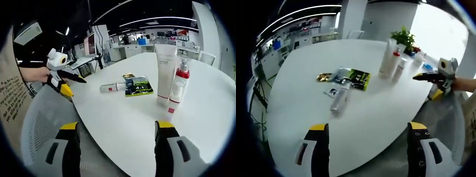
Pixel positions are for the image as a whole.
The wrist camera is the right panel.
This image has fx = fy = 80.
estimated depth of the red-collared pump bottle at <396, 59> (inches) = 12
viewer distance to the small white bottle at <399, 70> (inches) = 12
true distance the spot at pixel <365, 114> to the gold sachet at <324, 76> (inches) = 9
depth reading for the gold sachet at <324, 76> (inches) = 12
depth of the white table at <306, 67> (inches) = 13
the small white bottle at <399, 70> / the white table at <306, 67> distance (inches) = 19
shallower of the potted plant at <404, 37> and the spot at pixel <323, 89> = spot at pixel <323, 89>
